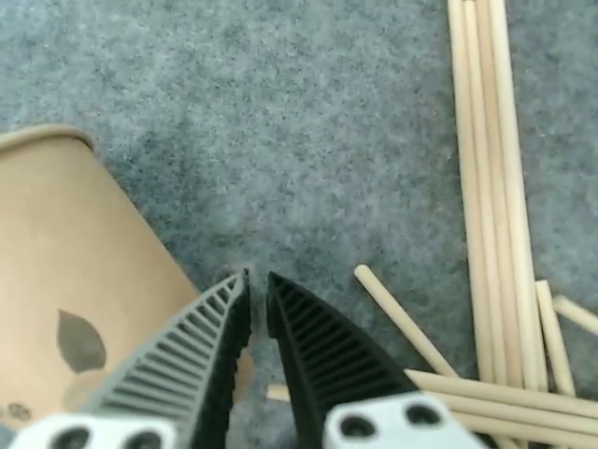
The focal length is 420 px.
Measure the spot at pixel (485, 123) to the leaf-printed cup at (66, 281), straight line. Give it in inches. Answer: 6.0 inches
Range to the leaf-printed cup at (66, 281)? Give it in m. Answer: 0.102 meters
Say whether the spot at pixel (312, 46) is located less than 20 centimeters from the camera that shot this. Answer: yes
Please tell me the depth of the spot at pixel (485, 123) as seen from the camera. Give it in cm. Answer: 16.5 centimeters
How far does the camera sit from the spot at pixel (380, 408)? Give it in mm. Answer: 74 millimeters
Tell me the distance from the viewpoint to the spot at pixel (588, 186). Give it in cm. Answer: 17.0 centimeters
